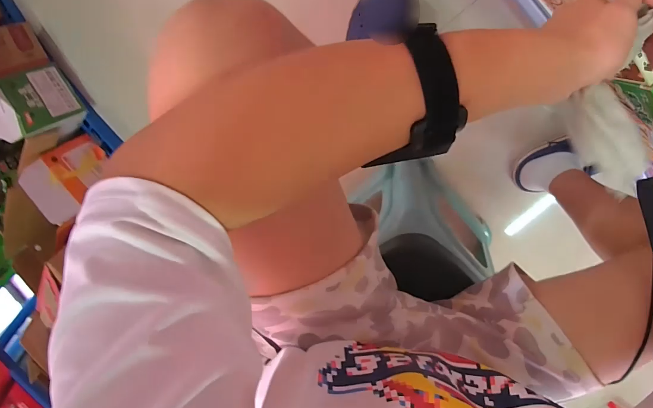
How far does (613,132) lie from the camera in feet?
0.724

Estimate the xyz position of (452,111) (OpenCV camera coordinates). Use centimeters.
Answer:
(6.6, -5.1, 18.5)

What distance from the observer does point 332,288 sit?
1.089ft

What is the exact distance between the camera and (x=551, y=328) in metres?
0.344

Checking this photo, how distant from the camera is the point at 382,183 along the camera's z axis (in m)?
0.698

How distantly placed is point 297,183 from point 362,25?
0.574 m

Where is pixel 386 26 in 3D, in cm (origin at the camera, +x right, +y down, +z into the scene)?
(9.8, -34.6, 64.7)

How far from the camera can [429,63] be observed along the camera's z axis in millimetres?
171

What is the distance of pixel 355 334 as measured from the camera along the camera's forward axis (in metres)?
0.368

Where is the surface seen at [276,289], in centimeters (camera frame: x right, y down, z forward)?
(-4.2, 6.8, 29.3)

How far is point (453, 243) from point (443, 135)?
0.393 meters

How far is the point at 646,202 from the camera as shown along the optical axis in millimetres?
233

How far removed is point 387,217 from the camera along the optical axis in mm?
593

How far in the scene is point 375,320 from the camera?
387 mm
